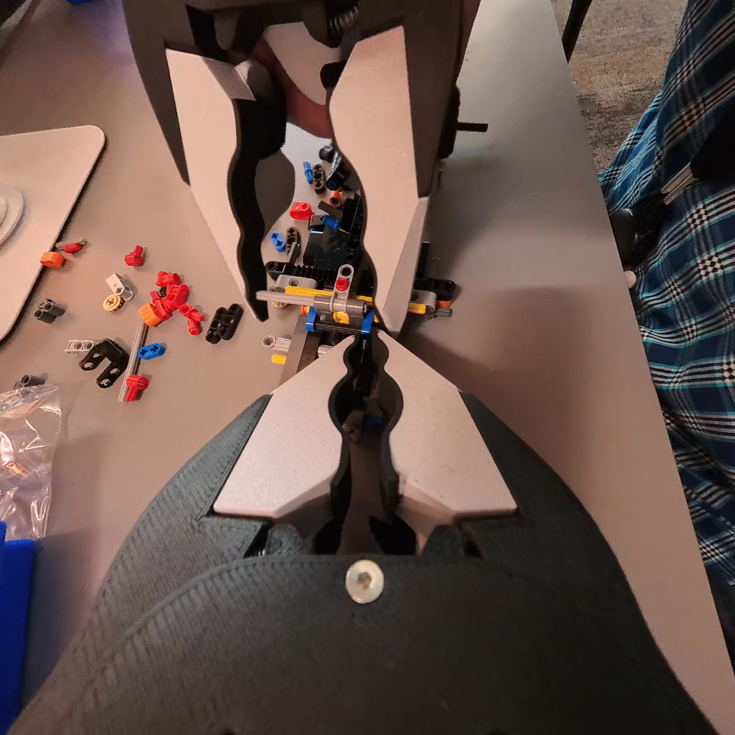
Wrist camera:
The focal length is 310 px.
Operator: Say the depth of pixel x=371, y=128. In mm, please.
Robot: 94
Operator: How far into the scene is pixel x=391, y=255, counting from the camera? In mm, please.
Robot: 116
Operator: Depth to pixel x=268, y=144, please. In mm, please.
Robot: 126
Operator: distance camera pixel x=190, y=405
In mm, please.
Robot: 178
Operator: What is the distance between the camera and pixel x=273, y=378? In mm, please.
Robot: 175
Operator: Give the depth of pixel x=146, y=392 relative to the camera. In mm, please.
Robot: 186
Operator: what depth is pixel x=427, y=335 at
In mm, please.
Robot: 167
